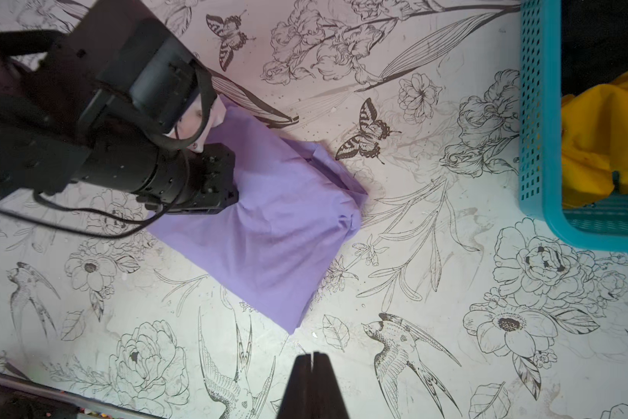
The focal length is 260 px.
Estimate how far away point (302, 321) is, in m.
0.352
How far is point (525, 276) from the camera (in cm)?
31.0
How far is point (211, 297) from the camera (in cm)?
37.7
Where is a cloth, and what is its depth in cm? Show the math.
Pixel: (267, 246)
Edges: (216, 280), (303, 142)
Size in the image = √((303 − 216)² + (280 − 142)²) = 163 px
True size ≈ 22.2 cm
Distance = focal length × true size / size in the image = 260 × 22.2 / 163 = 35.4 cm
